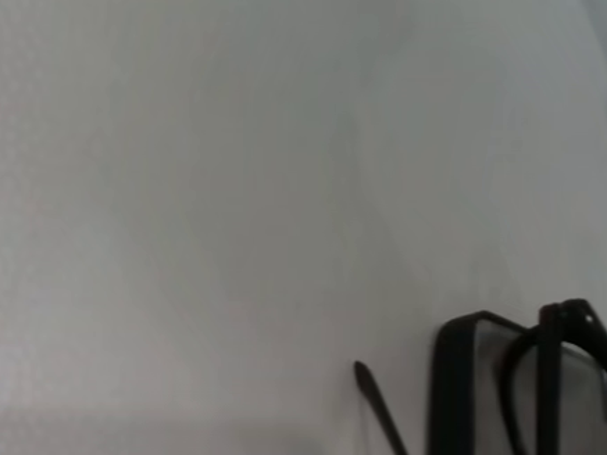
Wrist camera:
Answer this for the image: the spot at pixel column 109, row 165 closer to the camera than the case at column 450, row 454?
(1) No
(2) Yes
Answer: 2
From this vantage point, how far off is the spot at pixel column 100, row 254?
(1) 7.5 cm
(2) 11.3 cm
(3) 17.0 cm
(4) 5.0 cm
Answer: 3
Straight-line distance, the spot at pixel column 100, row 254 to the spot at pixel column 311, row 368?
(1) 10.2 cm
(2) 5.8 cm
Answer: 2
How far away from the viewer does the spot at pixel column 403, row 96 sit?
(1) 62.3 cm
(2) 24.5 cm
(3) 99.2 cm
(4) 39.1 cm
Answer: 2
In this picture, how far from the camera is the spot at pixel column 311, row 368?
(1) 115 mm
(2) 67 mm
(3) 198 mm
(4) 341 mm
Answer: 3
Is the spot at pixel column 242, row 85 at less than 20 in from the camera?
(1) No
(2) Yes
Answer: 2
